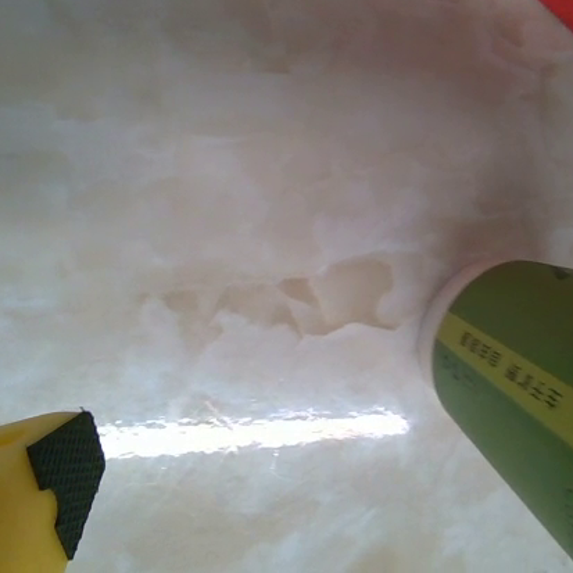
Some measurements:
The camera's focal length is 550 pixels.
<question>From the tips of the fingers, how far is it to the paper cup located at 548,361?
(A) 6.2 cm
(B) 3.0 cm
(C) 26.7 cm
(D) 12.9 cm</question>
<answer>A</answer>
